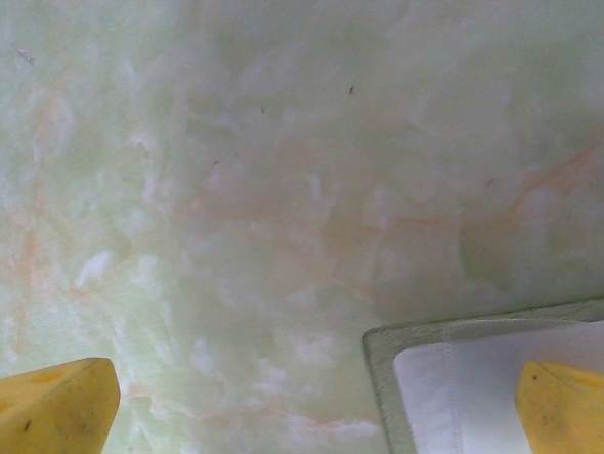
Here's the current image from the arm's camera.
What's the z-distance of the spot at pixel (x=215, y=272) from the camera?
roughly 0.145 metres

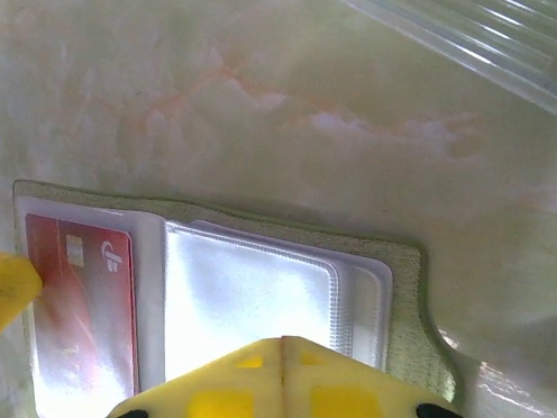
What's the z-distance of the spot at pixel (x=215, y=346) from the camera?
roughly 0.140 metres

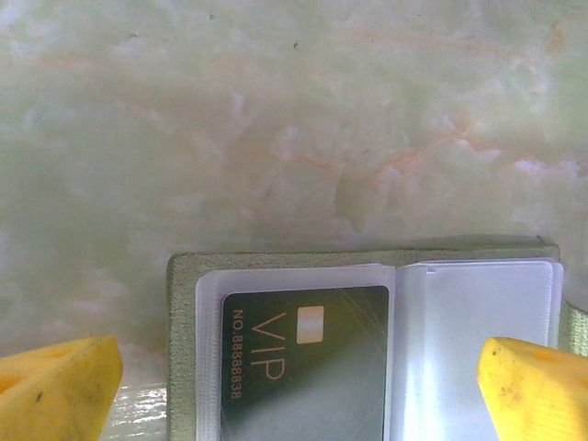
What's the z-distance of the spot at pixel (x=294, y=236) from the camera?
roughly 0.124 metres

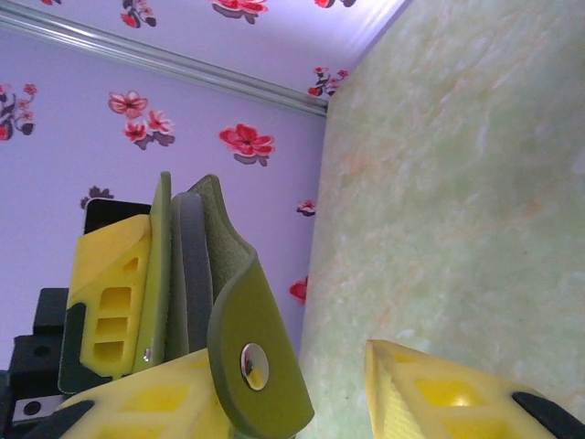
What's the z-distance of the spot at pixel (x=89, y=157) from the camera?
roughly 0.653 metres

